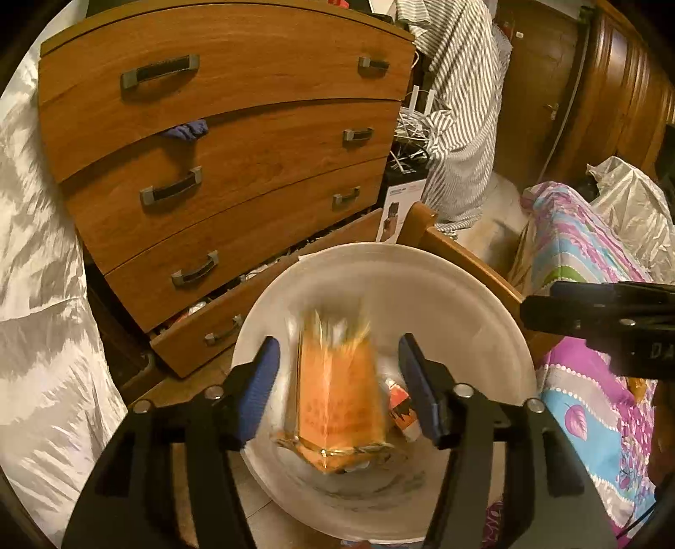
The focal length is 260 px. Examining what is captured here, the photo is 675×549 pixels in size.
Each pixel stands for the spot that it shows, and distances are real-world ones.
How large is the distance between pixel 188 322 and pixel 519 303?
0.580 metres

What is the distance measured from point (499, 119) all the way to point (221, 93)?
2526 millimetres

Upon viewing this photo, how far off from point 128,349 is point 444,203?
4.017 feet

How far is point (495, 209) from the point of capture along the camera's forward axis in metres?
1.537

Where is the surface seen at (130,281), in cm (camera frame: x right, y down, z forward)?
(-35.7, -0.1, 33.6)

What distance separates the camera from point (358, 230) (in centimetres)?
81.2

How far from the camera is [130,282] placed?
1.110ft

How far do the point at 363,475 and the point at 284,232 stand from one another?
0.512m

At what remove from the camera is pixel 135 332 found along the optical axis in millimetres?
457

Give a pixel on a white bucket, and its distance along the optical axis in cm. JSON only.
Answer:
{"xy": [473, 304], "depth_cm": 23.2}

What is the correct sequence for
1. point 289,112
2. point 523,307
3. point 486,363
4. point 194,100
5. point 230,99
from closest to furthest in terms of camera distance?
point 523,307
point 486,363
point 194,100
point 230,99
point 289,112

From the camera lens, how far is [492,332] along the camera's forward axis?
21.4cm

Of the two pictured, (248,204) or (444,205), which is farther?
(444,205)

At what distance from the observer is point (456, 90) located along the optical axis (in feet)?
2.706

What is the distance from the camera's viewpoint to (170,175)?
29.8cm

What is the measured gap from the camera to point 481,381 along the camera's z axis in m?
0.217

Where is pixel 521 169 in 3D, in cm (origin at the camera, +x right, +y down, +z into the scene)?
(175.5, -107.6, 189.1)

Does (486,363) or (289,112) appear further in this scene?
(289,112)
